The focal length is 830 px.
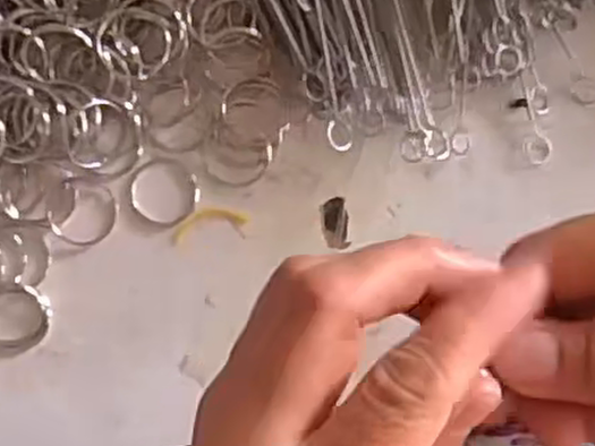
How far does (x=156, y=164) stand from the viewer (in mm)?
299

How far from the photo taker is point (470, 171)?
29.9cm

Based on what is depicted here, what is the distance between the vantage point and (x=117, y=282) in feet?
0.972

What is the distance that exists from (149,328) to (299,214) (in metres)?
0.068

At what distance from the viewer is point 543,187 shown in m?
0.298

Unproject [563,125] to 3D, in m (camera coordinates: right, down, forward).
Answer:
(0.095, -0.035, 0.297)

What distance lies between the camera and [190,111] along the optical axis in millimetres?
294

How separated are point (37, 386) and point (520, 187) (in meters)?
0.188

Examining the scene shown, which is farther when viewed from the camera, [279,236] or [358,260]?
[279,236]

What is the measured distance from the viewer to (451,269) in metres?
0.199

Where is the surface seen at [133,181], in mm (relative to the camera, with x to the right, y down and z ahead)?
(-59, -15, 297)

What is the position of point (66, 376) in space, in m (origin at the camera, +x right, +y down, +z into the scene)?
(-0.083, 0.055, 0.299)

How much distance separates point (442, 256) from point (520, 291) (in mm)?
20

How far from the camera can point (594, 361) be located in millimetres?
196

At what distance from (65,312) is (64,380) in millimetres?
25

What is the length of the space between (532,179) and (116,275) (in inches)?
6.03

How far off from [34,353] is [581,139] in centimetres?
21.1

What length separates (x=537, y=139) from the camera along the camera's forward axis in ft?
0.974

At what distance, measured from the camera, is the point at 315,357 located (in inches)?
7.37

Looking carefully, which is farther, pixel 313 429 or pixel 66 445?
pixel 66 445
